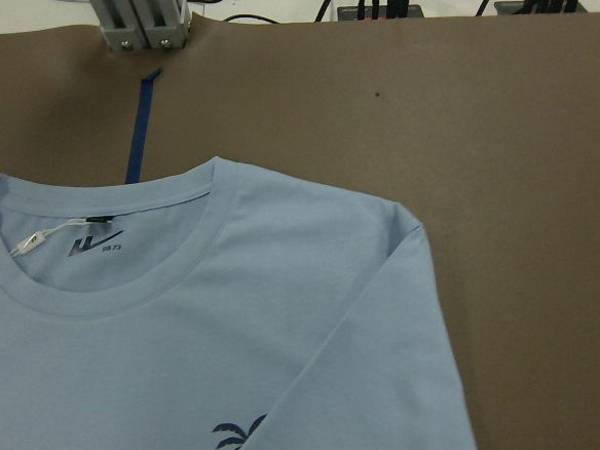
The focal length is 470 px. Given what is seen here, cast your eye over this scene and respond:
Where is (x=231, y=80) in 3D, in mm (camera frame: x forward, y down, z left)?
(388, -118, 56)

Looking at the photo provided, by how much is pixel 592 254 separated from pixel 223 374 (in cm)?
25.6

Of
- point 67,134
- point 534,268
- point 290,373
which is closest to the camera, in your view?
point 290,373

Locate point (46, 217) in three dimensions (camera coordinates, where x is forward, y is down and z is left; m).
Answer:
(0.343, -0.006, 0.184)

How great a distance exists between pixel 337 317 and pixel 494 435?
11.3 centimetres

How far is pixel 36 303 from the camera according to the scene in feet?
1.04

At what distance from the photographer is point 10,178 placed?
356mm

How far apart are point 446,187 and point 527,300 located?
9.3 centimetres

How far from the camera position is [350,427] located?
28.1 cm

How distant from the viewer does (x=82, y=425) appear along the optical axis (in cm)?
28.5

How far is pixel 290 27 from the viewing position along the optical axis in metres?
0.41

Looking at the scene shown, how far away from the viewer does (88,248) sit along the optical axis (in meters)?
0.33

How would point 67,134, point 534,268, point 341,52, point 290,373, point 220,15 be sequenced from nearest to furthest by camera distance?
point 290,373
point 534,268
point 67,134
point 341,52
point 220,15

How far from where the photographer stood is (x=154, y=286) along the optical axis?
0.32 meters

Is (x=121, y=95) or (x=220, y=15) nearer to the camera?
(x=121, y=95)

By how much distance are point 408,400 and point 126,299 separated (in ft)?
0.63

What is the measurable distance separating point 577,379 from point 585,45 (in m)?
0.27

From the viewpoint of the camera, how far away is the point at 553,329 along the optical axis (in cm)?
30.2

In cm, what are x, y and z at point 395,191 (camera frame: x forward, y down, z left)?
(34.5, -2.4, -6.9)

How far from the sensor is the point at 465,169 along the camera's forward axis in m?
0.35

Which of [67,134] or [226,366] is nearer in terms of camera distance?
[226,366]

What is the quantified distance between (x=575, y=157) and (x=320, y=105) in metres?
0.19

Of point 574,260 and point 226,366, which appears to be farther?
point 574,260
